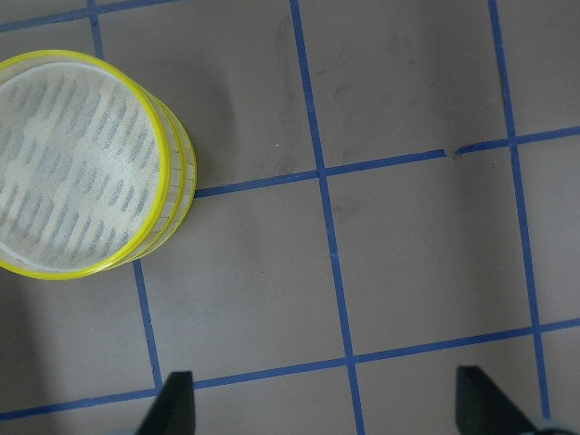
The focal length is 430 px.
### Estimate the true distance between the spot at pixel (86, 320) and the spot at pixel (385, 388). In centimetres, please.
38.5 centimetres.

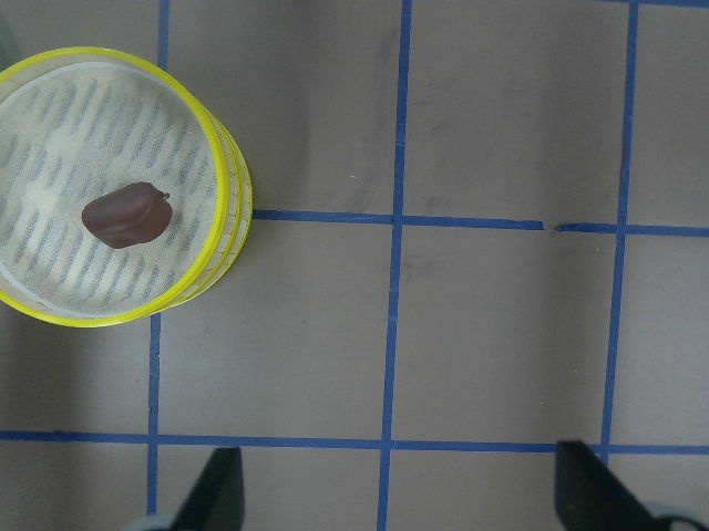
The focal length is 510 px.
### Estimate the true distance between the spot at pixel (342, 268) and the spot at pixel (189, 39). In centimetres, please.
27.5 centimetres.

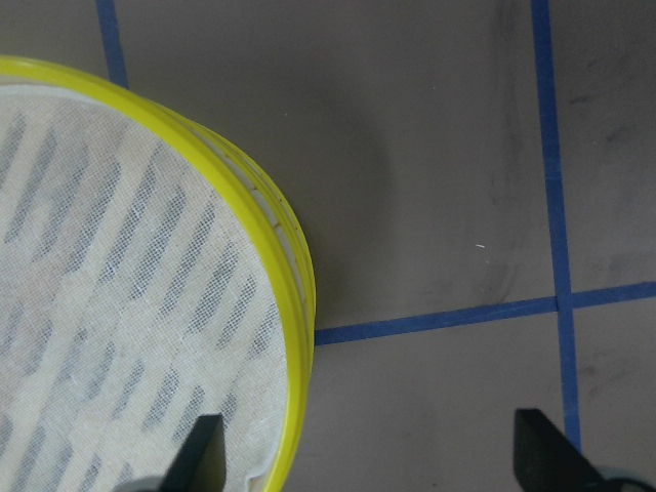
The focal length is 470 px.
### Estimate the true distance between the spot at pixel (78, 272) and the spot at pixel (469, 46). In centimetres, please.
23.1 centimetres.

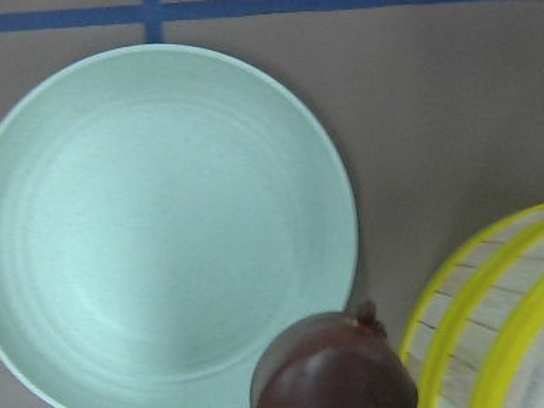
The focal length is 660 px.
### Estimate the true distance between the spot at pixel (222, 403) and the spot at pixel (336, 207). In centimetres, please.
11.9 centimetres.

